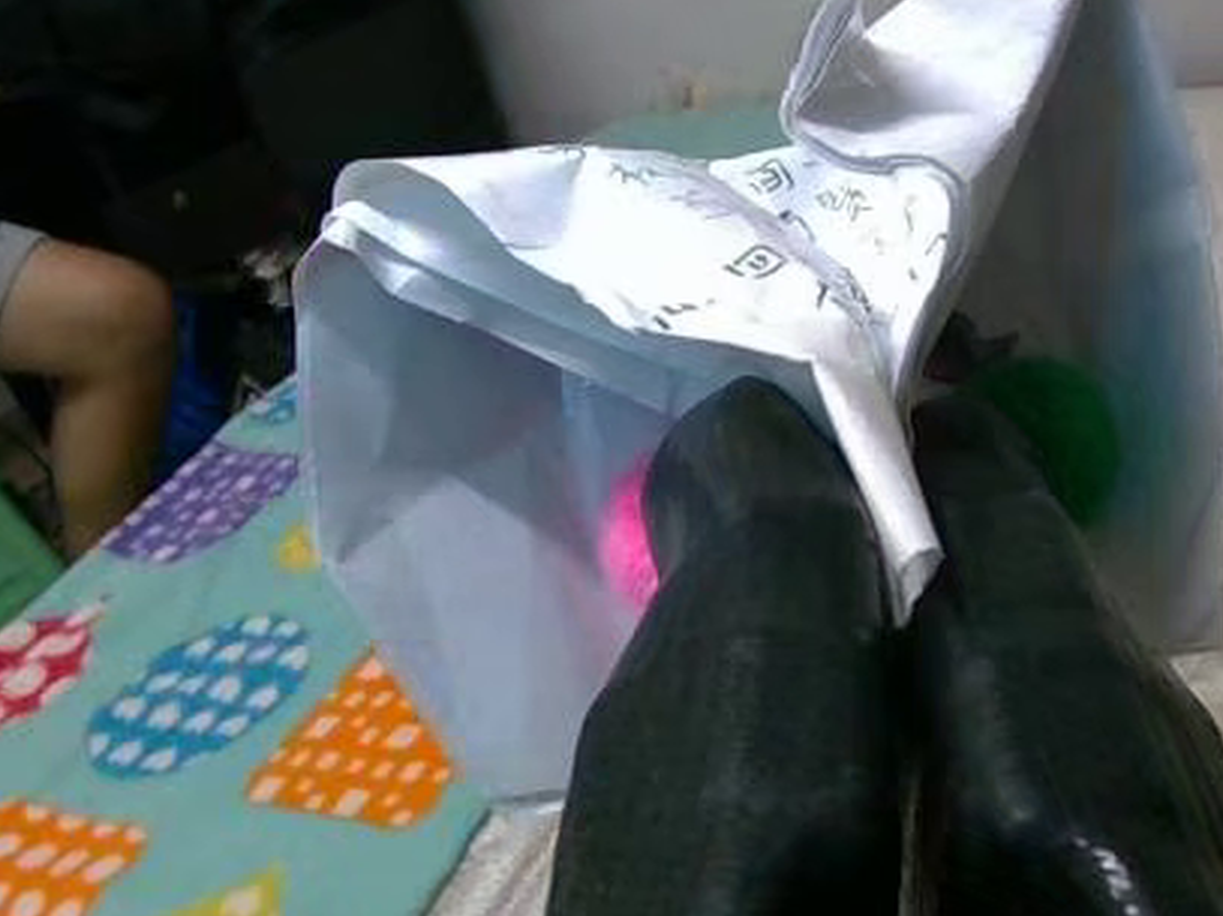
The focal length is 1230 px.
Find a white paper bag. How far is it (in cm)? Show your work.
Position in the image: (518, 316)
Edges: (308, 449), (1206, 249)
Apparent size = √((1206 − 308)² + (449 − 249)²) = 920 px
True size ≈ 9.1 cm
Depth = focal length × true size / apparent size = 1230 × 9.1 / 920 = 12.2 cm
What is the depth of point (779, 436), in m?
0.085
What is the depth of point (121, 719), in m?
0.751
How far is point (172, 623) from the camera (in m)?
0.827
